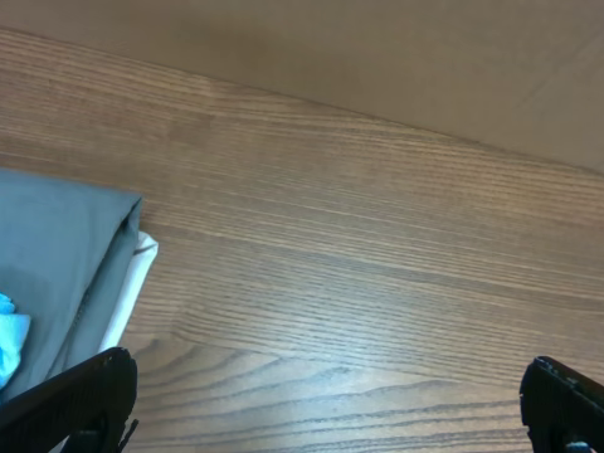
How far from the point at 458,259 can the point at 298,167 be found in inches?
6.93

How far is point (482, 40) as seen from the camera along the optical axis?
0.314m

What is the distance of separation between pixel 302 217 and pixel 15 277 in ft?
0.694

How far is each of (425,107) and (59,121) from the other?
1.106 feet

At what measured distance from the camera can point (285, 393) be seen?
311 mm

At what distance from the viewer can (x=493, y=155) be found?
17.22 inches

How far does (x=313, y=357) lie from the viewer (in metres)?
0.324

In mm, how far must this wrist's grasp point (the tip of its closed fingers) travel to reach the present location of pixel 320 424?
241

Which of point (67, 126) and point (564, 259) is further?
point (564, 259)

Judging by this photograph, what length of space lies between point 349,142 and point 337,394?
9.33 inches

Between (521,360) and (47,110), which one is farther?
(47,110)

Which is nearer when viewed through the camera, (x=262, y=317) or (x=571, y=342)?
(x=262, y=317)

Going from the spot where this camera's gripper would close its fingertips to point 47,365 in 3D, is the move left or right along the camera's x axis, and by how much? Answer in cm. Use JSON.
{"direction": "left", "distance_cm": 14.9}

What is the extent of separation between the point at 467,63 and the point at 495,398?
28.6 cm

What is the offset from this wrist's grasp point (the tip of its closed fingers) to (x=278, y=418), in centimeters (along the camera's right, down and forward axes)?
(-2.3, 10.8, 20.9)

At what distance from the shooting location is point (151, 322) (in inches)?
12.48

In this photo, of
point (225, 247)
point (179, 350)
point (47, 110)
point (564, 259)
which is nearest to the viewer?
point (179, 350)

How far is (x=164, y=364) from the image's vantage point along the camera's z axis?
0.307m

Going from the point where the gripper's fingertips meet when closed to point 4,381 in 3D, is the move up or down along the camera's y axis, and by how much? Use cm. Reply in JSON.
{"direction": "down", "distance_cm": 4.4}

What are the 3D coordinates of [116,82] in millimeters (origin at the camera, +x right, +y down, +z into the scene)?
(-173, -136, 397)

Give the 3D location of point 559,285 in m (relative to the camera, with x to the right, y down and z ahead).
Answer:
(0.257, 0.058, 0.387)

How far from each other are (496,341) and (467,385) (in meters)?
0.051

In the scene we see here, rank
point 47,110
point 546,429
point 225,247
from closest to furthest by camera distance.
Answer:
point 546,429, point 225,247, point 47,110

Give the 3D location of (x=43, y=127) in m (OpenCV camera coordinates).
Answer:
(-0.222, -0.085, 0.367)

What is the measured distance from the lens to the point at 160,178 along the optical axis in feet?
1.199

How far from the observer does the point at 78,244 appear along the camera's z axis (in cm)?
25.7

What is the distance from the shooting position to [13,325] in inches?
8.47
